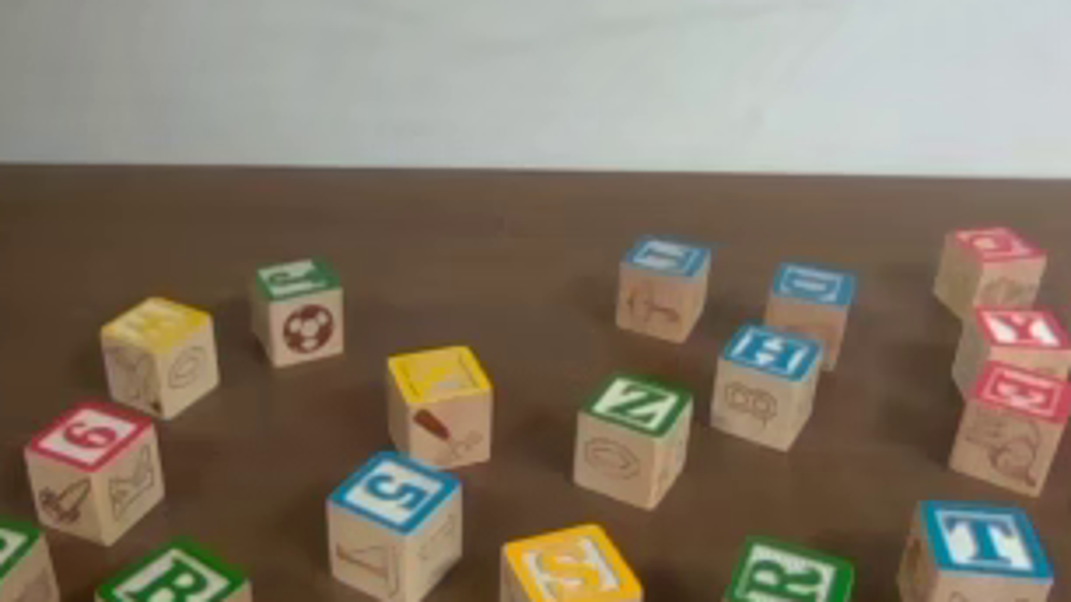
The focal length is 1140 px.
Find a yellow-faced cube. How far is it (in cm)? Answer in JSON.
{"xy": [159, 351], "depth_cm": 41.4}
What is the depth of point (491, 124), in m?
0.621
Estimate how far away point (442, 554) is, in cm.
34.6
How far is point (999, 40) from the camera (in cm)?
58.9
